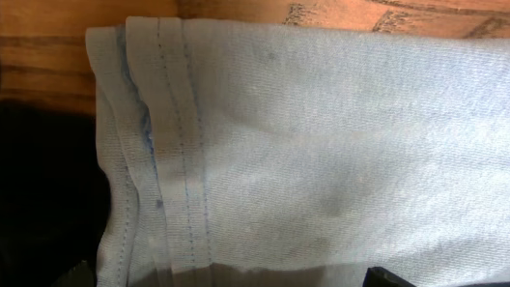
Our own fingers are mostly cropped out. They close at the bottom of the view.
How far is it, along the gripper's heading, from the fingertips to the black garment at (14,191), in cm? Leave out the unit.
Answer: 0.7
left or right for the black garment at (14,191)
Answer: left
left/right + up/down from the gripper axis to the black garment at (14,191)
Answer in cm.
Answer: left 6.2; up 2.6
